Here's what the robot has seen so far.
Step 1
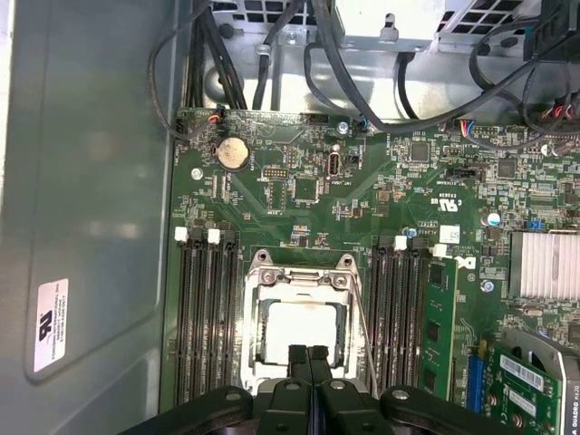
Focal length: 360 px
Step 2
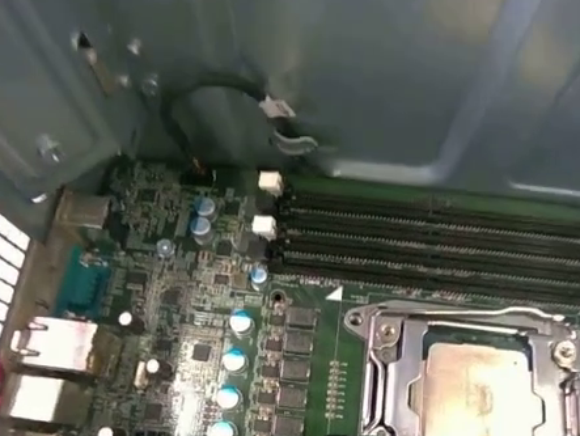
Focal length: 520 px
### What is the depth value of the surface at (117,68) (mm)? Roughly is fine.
172

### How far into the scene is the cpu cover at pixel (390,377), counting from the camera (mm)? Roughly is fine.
190

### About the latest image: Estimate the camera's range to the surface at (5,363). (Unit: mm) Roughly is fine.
171

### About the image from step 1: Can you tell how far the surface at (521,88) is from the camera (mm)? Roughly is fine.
236

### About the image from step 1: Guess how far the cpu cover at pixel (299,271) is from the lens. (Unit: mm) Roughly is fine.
231

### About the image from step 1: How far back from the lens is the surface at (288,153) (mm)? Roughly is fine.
238

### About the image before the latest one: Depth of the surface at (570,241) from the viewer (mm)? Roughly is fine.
228

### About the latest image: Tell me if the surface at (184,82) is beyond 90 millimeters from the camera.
yes

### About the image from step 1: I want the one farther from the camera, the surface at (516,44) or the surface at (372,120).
surface at (516,44)

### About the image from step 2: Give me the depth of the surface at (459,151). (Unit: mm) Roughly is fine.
206

